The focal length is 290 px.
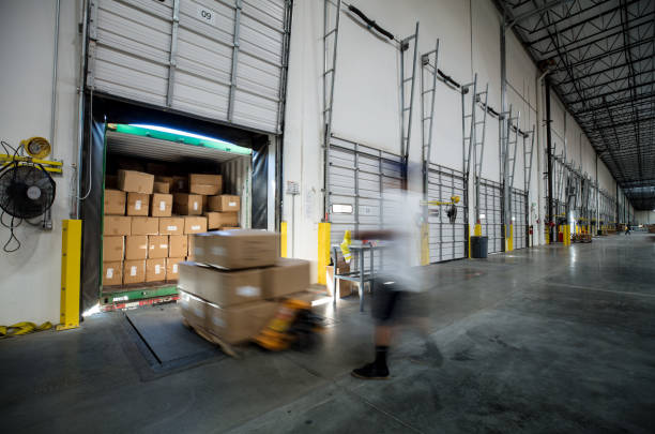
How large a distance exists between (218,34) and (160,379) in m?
4.56

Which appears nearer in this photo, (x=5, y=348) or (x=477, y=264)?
(x=5, y=348)

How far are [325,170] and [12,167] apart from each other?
4.39m

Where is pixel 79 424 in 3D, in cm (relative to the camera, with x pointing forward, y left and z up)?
(170, 144, -121)

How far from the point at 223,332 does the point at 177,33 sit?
4.01m

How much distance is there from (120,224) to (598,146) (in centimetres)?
4316

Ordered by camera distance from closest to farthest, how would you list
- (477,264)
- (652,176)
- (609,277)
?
1. (609,277)
2. (477,264)
3. (652,176)

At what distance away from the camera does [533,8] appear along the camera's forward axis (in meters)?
13.9

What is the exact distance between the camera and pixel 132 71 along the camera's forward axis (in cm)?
375

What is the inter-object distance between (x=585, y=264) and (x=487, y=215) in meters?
3.83

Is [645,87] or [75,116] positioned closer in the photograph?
[75,116]

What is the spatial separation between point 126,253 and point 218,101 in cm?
270

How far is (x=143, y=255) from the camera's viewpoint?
4.53 meters

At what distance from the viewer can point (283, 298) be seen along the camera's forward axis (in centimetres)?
297

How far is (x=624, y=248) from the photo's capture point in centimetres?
1467

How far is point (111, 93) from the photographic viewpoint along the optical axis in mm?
3588

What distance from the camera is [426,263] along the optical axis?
8.70m

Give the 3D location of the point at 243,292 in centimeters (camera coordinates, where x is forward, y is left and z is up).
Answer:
(268, 77, -69)

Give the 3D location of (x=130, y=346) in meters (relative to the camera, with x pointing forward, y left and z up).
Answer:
(2.85, 1.93, -1.27)

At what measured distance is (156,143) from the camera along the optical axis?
192 inches

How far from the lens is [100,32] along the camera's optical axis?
3.48 metres

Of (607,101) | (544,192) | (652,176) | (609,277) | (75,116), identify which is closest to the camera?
(75,116)

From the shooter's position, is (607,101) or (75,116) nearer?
(75,116)
